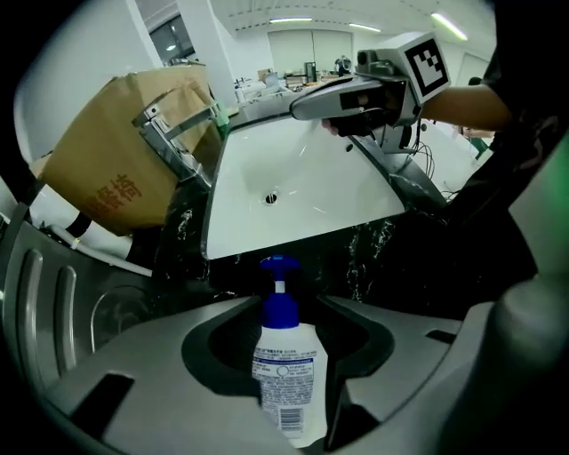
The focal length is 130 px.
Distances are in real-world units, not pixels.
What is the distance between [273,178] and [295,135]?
176 mm

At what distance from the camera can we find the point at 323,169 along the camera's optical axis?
0.25 metres

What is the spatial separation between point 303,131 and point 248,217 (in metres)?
0.30

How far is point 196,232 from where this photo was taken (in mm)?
183

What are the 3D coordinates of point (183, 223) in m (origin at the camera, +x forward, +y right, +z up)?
(0.196, -0.175, 0.010)

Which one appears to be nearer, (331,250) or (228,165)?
(331,250)

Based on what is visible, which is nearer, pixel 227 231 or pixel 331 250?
pixel 331 250

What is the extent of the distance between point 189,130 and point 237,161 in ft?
0.77

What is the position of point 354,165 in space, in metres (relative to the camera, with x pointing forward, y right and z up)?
(0.234, 0.134, 0.126)

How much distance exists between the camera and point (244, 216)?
209mm

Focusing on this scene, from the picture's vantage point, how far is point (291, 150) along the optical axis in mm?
291

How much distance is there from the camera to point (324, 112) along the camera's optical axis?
4.70 inches

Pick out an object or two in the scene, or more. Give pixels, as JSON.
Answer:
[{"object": "bottle", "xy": [286, 374]}, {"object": "cardboard box", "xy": [116, 161]}]

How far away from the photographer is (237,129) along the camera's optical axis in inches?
14.83

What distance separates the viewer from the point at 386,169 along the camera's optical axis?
18.4 cm

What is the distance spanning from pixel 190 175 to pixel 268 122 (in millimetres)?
311

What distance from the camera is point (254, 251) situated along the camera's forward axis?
15.3cm

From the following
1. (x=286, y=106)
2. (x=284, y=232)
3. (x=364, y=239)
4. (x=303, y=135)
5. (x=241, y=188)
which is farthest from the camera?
(x=286, y=106)
